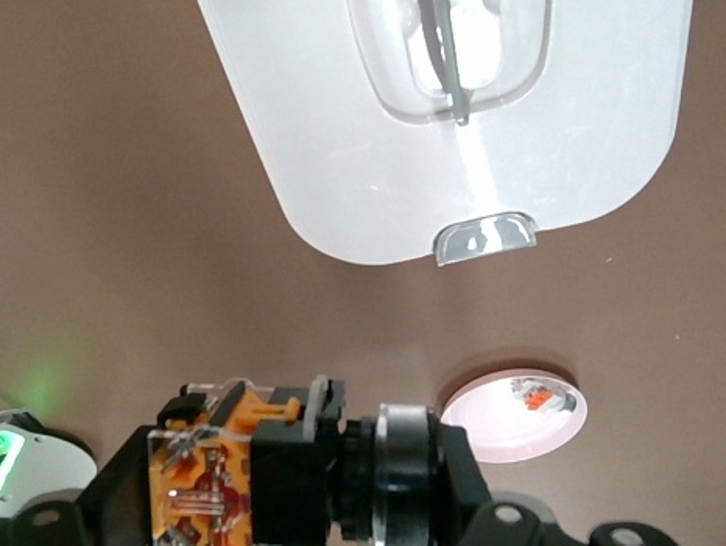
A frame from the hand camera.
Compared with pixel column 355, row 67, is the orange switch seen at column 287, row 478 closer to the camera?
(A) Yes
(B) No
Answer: A
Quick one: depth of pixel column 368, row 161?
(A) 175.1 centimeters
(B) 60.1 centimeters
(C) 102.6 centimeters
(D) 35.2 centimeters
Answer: D
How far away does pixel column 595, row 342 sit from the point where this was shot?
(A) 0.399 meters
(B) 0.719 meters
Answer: B
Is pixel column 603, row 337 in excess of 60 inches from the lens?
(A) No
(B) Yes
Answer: A
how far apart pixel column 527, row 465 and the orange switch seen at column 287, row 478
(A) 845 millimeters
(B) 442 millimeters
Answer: A
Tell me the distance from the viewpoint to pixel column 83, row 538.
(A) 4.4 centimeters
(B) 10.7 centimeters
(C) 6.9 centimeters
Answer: B
